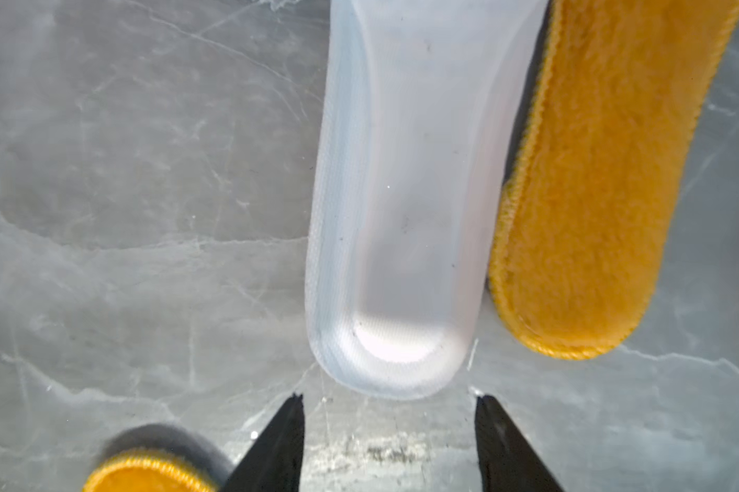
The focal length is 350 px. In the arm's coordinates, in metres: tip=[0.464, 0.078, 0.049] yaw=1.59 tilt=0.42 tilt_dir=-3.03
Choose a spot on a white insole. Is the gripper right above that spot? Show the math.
White insole: at (415, 153)
Going straight down, the gripper lands at: (396, 360)
Gap right in the image ≈ 0.006 m
Gap up in the image ≈ 0.070 m
Image right, in the arm's axes = (cos(yaw), sin(yaw)) = (cos(1.59), sin(1.59)) = (-0.019, 1.000)
Image up, in the arm's axes = (-sin(yaw), cos(yaw)) = (-1.000, -0.019)
Move = gap right × image right + gap up × image up = 0.006 × (-0.019, 1.000) + 0.070 × (-1.000, -0.019) = (-0.070, 0.005) m
Target = tip + move = (0.464, 0.078) + (-0.070, 0.005) = (0.394, 0.083) m
Distance to move = √((-0.070)² + 0.005²) = 0.070 m
Lined up (within 0.02 m)? 0.070 ≥ 0.02, so no
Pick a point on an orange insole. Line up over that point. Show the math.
Orange insole: at (617, 153)
Going straight down, the gripper lands at: (396, 360)
Gap right in the image ≈ 0.071 m
Gap up in the image ≈ 0.069 m
Image right, in the arm's axes = (cos(yaw), sin(yaw)) = (cos(1.59), sin(1.59)) = (-0.019, 1.000)
Image up, in the arm's axes = (-sin(yaw), cos(yaw)) = (-1.000, -0.019)
Move = gap right × image right + gap up × image up = 0.071 × (-0.019, 1.000) + 0.069 × (-1.000, -0.019) = (-0.070, 0.070) m
Target = tip + move = (0.464, 0.078) + (-0.070, 0.070) = (0.394, 0.148) m
Distance to move = √((-0.070)² + 0.070²) = 0.099 m
Already lined up (within 0.02 m)? 0.099 ≥ 0.02, so no
